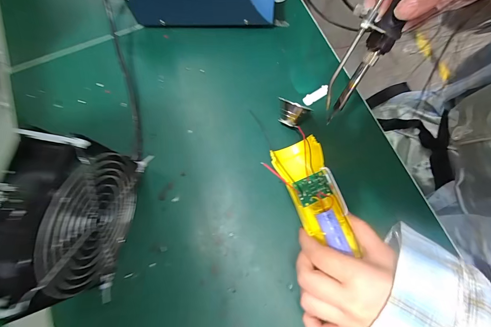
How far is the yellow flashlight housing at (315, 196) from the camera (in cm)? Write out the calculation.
Endpoints: (305, 137), (356, 257)
True size ≈ 13.0 cm
Size in pixels = sqrt((356 - 305)^2 + (257 - 137)^2) = 130 px
Focal length ≈ 260 px
Distance from the camera = focal length * true size / size in pixels = 260 * 13.0 / 130 = 26.0 cm
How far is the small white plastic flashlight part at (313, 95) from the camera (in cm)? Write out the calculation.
Endpoints: (303, 103), (327, 87)
True size ≈ 3.6 cm
Size in pixels = sqrt((327 - 303)^2 + (103 - 87)^2) = 29 px
Distance from the camera = focal length * true size / size in pixels = 260 * 3.6 / 29 = 32.3 cm
